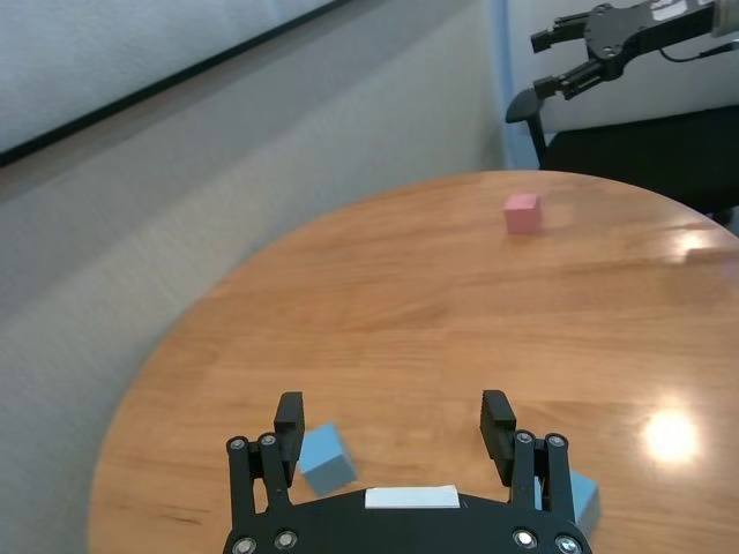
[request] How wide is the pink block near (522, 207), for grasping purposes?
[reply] 3.5 cm.
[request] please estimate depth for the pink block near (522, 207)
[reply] 45.7 cm.
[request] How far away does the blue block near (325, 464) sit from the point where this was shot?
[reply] 29.3 cm.
